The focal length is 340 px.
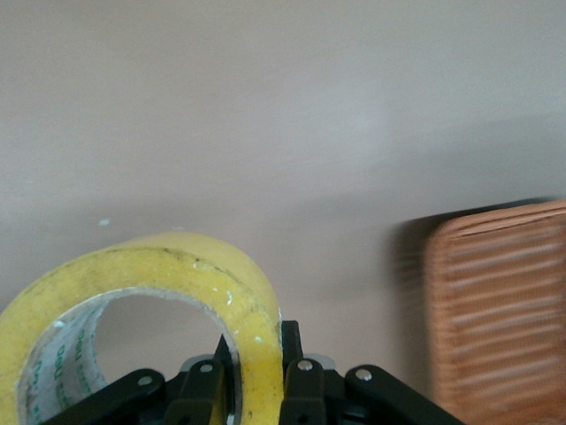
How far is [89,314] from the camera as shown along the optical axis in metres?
0.151

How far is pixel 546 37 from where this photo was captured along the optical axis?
38.6cm

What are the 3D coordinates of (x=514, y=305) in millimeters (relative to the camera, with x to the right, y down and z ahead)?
(284, 114, 421)

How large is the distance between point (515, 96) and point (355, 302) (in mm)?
298

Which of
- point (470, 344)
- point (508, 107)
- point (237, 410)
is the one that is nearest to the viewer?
point (237, 410)

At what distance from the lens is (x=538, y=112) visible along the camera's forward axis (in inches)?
15.61

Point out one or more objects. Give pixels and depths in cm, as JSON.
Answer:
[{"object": "basket", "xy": [495, 310], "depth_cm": 41.6}]

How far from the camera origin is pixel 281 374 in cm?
12.0

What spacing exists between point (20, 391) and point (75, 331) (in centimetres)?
2.7

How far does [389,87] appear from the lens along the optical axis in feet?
1.190

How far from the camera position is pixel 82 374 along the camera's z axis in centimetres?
15.0

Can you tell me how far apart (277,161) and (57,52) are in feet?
0.732

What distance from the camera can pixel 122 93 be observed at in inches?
12.57

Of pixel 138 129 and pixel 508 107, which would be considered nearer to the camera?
pixel 138 129

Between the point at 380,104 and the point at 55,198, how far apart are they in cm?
33.8

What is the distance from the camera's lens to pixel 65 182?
1.053 feet

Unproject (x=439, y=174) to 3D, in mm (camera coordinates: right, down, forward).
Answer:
(175, -44, 385)
